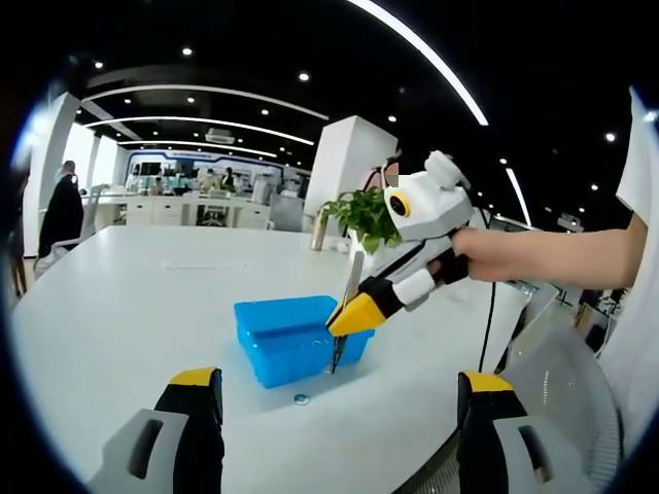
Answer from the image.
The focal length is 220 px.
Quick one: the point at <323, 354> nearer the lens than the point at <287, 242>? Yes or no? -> Yes
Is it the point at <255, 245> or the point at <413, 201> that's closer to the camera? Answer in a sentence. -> Of the point at <255, 245> and the point at <413, 201>, the shallower in depth is the point at <413, 201>.
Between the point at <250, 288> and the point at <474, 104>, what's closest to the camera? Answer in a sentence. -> Looking at the point at <250, 288> and the point at <474, 104>, the camera sits closer to the point at <250, 288>.
